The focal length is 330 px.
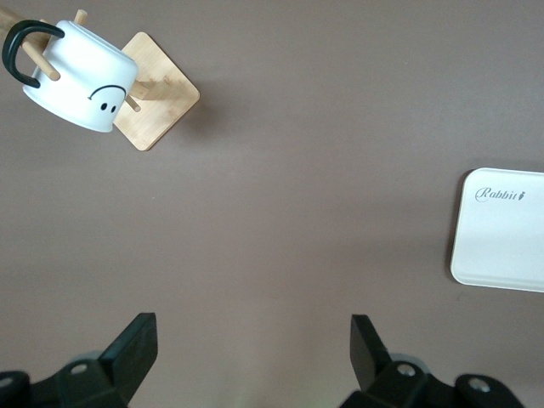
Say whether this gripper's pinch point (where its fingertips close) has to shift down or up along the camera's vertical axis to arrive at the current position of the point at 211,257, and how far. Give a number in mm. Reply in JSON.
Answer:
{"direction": "down", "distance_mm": 37}

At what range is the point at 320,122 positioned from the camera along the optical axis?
61.0 centimetres

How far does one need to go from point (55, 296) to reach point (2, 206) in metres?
0.212

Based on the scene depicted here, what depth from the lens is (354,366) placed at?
5.56 inches

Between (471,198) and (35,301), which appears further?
(35,301)

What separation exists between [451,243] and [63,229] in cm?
76.6

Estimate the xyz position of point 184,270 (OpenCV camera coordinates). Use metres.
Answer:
(-0.181, 0.126, 0.658)

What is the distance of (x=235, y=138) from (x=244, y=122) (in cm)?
3.5

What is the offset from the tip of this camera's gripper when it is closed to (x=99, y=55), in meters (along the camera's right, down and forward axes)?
(-0.163, -0.213, 0.160)

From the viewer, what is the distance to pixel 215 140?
624mm

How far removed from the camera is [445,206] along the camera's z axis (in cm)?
61.5

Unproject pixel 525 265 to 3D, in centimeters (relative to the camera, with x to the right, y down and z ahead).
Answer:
(47.2, 10.9, 61.4)

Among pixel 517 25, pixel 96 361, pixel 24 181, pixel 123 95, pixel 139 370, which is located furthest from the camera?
pixel 24 181

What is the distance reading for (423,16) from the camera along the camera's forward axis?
57.8cm

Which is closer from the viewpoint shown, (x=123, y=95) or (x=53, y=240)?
(x=123, y=95)

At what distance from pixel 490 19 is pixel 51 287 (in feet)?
3.228

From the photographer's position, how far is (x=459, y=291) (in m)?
0.631

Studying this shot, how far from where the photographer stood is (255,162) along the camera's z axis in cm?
62.5

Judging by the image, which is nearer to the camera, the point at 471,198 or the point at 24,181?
the point at 471,198

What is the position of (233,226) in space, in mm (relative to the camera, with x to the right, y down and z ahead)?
(-80, 37, 642)

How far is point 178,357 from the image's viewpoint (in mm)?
681

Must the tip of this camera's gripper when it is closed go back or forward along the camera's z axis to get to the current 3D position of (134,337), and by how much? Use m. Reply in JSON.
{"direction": "back", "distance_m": 0.035}

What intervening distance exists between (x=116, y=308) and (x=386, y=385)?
27.55 inches

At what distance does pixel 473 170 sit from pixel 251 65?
45.2cm

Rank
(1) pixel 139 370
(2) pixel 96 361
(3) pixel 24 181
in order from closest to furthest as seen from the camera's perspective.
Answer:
(2) pixel 96 361 < (1) pixel 139 370 < (3) pixel 24 181

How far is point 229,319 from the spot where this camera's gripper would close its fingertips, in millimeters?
533

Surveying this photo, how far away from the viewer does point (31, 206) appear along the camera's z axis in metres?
0.661
